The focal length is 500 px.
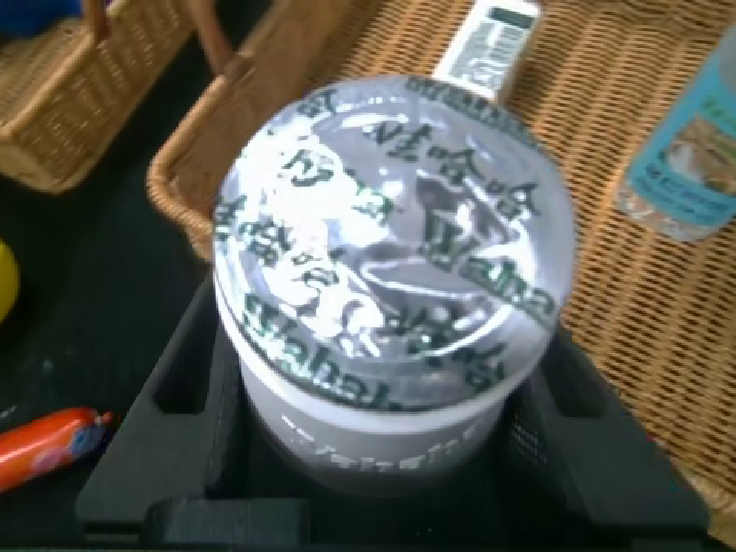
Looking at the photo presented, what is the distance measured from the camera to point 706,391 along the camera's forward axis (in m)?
0.279

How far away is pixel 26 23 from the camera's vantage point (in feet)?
1.199

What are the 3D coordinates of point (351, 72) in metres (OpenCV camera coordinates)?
(-0.012, -0.144, 0.355)

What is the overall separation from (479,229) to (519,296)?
0.012 metres

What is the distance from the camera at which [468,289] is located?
75 mm

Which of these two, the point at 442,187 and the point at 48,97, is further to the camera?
the point at 48,97

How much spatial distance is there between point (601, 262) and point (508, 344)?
259mm

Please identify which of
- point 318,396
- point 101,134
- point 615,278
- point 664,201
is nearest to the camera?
point 318,396

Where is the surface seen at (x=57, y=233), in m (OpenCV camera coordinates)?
(-0.214, -0.029, 0.325)

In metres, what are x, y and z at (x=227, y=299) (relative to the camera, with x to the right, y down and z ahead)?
(-0.022, 0.004, 0.077)

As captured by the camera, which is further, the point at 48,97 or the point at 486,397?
the point at 48,97

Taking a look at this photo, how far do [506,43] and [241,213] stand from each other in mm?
277

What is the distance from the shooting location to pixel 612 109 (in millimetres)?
341

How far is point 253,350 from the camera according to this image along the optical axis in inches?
2.92

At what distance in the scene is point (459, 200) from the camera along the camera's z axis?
0.261ft

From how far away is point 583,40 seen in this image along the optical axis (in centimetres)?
36.0

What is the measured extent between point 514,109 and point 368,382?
0.314 metres

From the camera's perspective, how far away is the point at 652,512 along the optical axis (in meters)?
0.079

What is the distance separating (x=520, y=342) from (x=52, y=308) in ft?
1.065

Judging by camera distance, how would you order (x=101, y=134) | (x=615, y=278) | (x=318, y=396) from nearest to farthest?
(x=318, y=396), (x=615, y=278), (x=101, y=134)

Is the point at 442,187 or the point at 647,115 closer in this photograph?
the point at 442,187

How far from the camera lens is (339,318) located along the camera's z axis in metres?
0.072

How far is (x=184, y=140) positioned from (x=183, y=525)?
240mm
